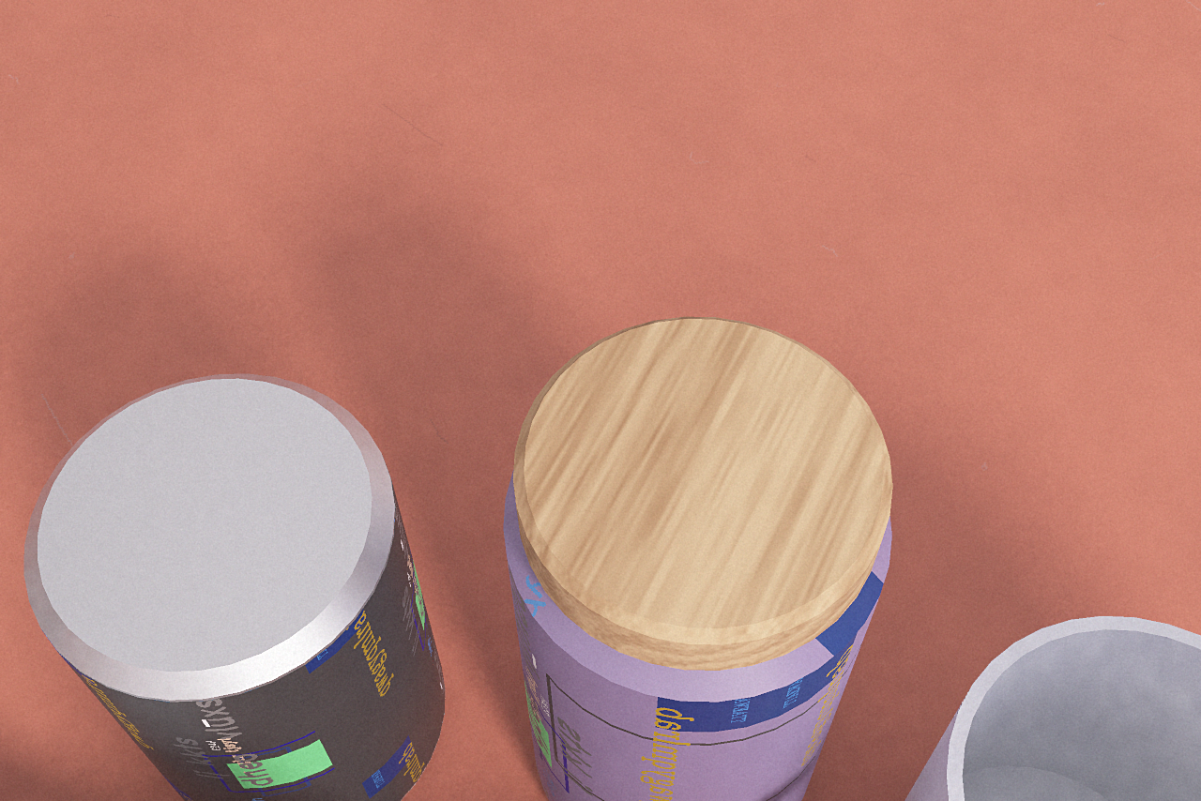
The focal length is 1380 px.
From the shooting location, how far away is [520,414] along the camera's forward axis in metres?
0.42

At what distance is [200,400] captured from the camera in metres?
0.29

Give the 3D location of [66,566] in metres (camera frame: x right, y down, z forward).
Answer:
(-0.104, 0.032, 0.270)

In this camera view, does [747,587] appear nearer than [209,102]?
Yes

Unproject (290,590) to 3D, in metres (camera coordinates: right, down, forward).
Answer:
(-0.060, 0.037, 0.267)

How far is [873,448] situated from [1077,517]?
18.1 centimetres

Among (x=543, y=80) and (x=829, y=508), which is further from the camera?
(x=543, y=80)

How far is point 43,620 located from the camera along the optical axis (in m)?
0.27

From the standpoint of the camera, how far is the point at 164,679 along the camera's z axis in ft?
0.85

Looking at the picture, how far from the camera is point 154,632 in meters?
0.26

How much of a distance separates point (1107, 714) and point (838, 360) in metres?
0.15

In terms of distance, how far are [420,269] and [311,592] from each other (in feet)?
0.66

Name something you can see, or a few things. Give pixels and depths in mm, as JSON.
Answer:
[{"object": "can", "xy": [242, 593], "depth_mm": 267}]

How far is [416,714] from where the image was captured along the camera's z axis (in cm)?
32.9

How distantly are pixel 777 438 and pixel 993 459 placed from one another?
186mm

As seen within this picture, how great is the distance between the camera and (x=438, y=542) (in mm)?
395

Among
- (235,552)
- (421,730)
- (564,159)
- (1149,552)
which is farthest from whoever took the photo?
(564,159)

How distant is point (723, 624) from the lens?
8.86 inches
